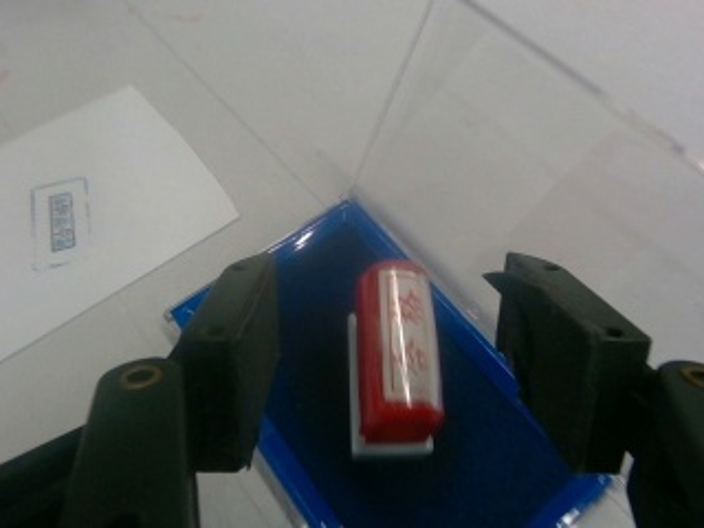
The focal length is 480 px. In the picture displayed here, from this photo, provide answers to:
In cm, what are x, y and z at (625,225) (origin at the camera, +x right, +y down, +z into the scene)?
(12.1, -1.7, 21.1)

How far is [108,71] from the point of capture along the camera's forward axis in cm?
25.2

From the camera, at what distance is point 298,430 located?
0.503ft

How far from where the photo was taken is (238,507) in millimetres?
157

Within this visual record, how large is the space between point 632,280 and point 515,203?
5.7cm

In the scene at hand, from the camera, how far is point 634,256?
0.20m

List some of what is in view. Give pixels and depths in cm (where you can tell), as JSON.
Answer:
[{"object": "clear case", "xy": [566, 166]}, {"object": "red stamp", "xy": [399, 355], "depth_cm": 13.5}]

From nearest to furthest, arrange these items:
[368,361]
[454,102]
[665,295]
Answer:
[368,361] → [665,295] → [454,102]

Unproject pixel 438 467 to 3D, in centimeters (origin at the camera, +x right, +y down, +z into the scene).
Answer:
(2.7, 6.3, 14.9)

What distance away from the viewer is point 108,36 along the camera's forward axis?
0.27 m

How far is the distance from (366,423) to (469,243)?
100 millimetres

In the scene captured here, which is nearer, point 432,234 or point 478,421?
point 478,421

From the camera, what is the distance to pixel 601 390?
0.07m

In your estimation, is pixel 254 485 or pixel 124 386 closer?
pixel 124 386

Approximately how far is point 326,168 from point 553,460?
0.15 metres

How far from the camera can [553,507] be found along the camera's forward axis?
144 mm

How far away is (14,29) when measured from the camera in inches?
10.47

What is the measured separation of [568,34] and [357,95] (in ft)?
0.44
